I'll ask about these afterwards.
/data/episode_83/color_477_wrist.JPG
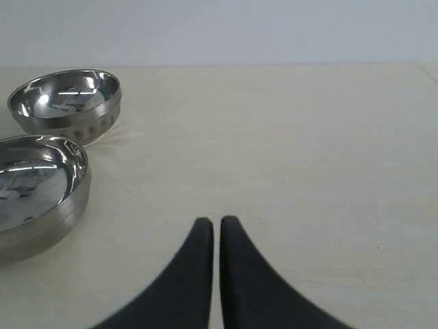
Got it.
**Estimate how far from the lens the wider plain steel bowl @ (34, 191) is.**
13.5 inches

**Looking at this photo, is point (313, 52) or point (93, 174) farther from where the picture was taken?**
point (313, 52)

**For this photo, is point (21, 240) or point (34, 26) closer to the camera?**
point (21, 240)

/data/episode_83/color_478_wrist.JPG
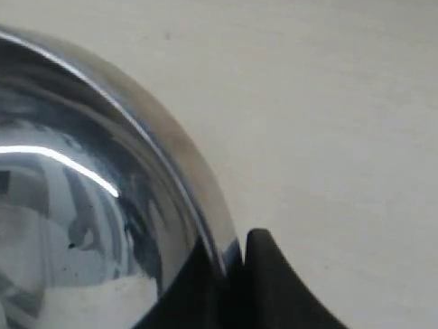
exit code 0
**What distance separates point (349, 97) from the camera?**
5.9 inches

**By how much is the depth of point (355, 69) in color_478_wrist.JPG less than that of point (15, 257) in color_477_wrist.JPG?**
5.6 inches

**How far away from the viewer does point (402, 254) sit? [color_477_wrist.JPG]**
12.2 inches

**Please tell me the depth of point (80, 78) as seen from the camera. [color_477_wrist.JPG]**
19.0 inches

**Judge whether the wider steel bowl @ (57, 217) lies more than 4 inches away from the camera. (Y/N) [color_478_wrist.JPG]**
Y

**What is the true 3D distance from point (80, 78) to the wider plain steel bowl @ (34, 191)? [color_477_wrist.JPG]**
7.8 inches

